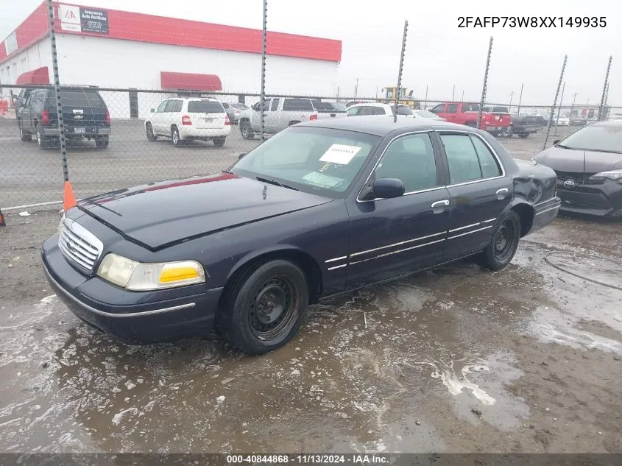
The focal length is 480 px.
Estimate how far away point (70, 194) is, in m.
5.64
